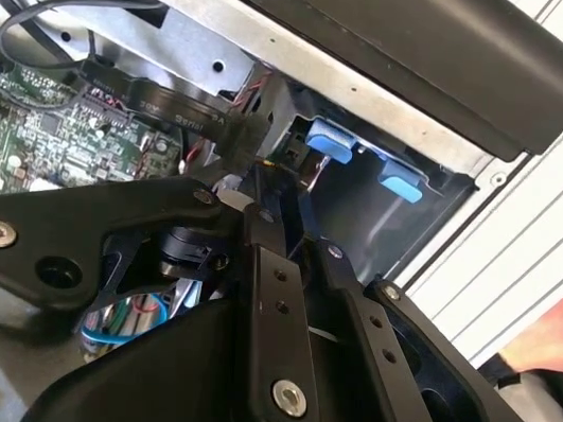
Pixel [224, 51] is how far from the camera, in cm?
Estimated at 18.5 centimeters.

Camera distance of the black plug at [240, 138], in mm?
99 millimeters, roughly.

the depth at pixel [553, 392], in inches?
Estimated at 31.3 inches.

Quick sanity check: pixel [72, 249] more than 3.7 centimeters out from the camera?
yes

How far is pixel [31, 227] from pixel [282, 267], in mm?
It comes to 53 millimeters.

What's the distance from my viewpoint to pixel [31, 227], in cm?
Approximately 7.2 centimeters.

